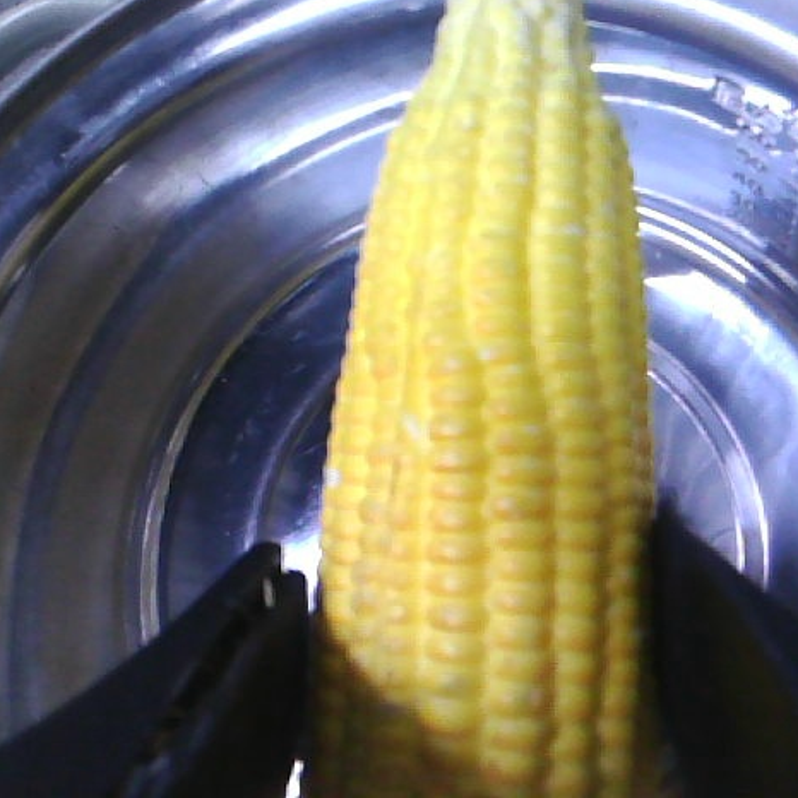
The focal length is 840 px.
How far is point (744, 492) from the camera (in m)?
0.19
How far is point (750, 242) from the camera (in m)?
0.18
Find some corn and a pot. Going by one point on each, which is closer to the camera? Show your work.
Corn: at (487, 507), depth ≈ 9.6 cm
Pot: at (137, 233), depth ≈ 18.8 cm
Depths: 9.6 < 18.8
Closer to the camera: corn
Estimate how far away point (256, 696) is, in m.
0.09
